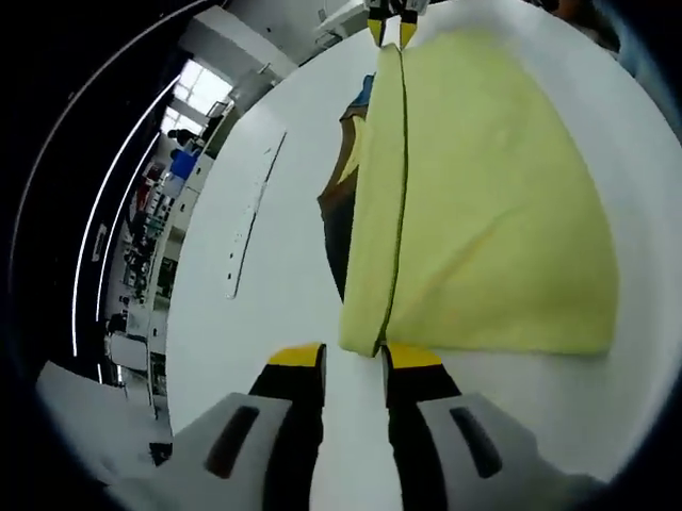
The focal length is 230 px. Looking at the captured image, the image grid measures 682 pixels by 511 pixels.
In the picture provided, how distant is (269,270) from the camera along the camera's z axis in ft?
0.766

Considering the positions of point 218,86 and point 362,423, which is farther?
point 218,86

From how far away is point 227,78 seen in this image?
2.905 meters

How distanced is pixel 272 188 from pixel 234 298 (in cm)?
16.0

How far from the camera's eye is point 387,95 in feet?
0.636

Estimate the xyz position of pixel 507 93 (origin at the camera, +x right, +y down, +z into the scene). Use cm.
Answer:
(13.5, -13.6, 12.2)

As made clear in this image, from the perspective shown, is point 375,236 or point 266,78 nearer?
point 375,236

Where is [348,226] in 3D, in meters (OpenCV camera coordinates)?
(-0.002, -0.018, 0.173)

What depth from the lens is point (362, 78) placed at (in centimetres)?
26.7

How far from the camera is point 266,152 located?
36.5 centimetres

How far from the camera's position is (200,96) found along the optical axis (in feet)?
10.948

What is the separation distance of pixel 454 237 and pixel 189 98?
19.937 feet

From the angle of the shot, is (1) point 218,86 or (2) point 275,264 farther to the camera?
(1) point 218,86

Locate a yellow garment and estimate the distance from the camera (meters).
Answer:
(491, 201), 0.115 meters

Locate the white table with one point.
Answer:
(266, 320)

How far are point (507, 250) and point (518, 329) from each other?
4.3 cm

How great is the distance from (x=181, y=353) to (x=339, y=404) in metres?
0.507

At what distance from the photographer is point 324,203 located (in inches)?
7.85

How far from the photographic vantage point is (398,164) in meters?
0.162

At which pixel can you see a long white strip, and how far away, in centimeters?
(253,213), 30.5 centimeters
